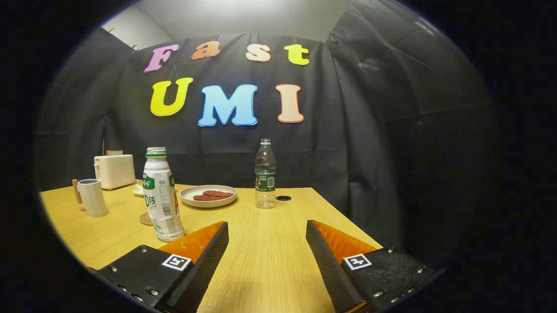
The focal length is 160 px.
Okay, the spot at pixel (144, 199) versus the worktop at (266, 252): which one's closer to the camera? The worktop at (266, 252).
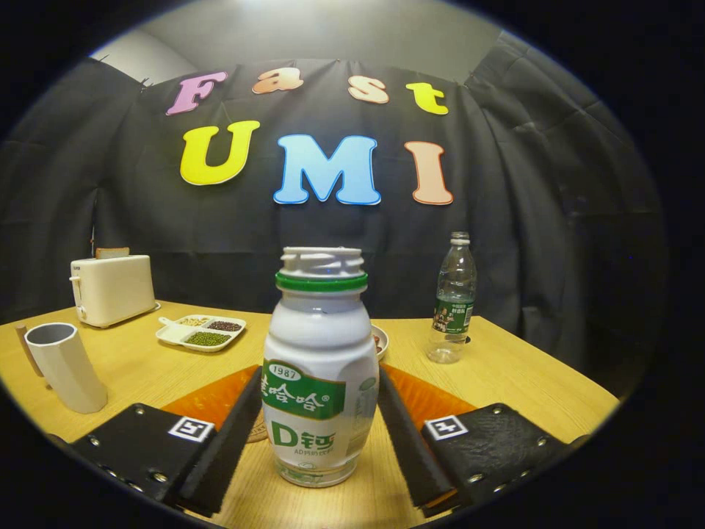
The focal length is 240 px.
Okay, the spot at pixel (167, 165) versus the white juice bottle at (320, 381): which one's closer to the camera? The white juice bottle at (320, 381).
